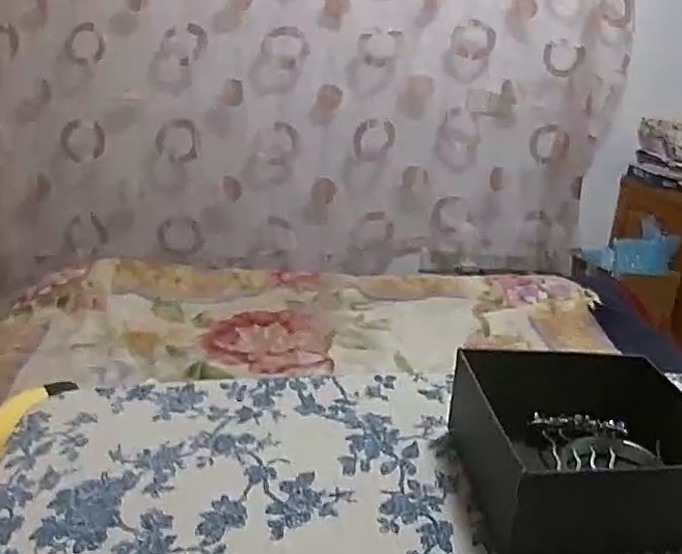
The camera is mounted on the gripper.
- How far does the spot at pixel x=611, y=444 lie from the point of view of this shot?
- 35.7 cm
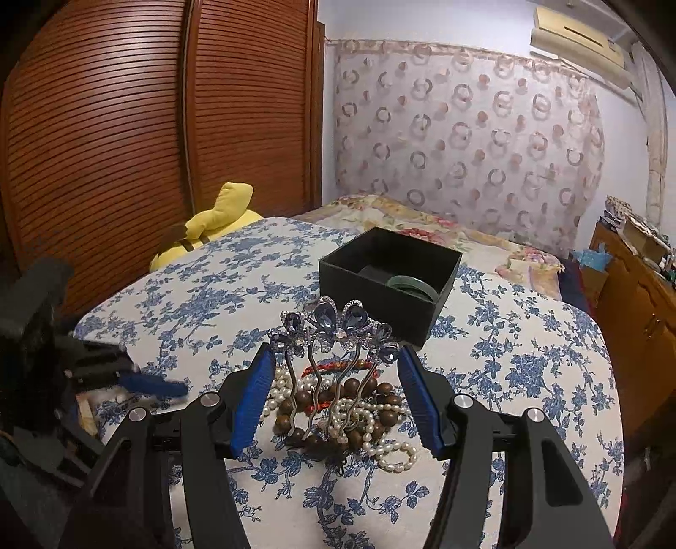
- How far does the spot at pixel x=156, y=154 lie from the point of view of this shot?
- 63.7 cm
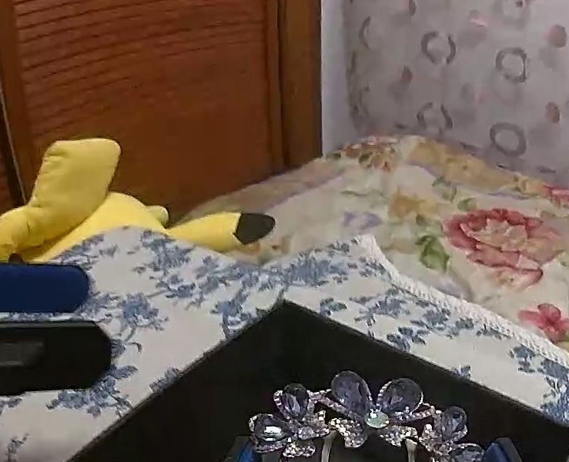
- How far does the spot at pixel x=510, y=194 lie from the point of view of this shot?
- 110.9 cm
